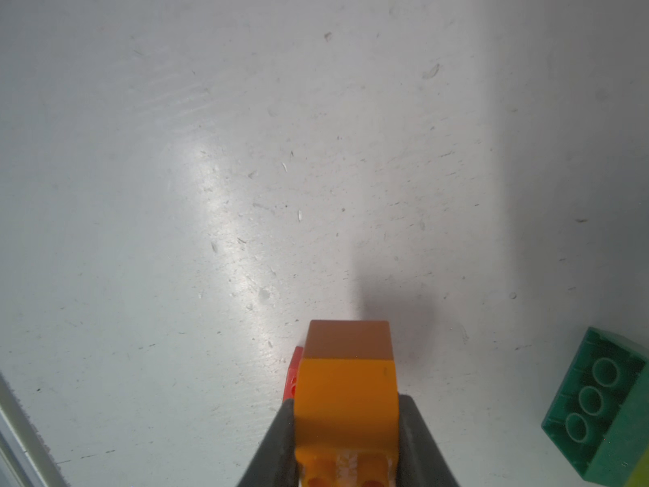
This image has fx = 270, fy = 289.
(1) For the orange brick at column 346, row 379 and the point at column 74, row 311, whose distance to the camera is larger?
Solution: point at column 74, row 311
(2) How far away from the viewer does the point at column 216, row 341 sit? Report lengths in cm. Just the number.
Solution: 15
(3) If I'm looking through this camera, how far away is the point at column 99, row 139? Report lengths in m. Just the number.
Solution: 0.14
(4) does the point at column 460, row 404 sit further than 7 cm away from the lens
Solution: yes
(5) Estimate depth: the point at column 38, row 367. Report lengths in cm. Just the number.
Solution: 16
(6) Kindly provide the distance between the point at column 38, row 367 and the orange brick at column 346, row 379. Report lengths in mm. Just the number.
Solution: 197
